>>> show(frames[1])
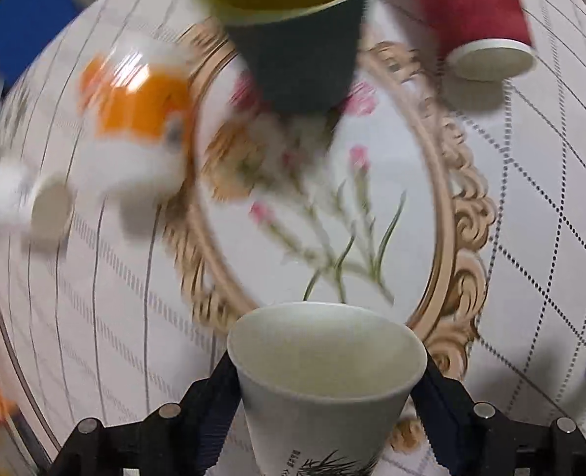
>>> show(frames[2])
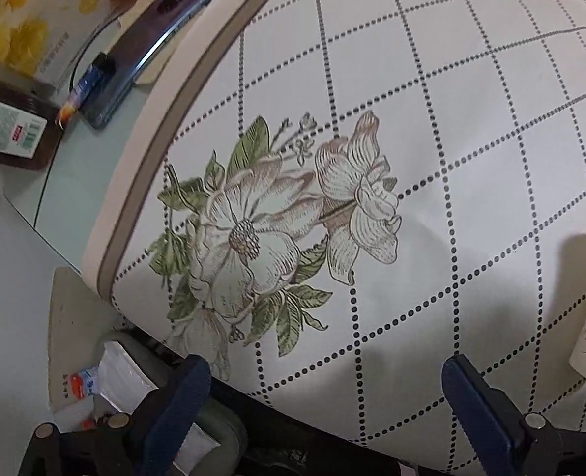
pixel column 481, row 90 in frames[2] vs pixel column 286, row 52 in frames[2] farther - pixel column 286, row 52 in frames[2]
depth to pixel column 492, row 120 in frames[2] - 144 mm
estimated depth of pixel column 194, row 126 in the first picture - 192 mm
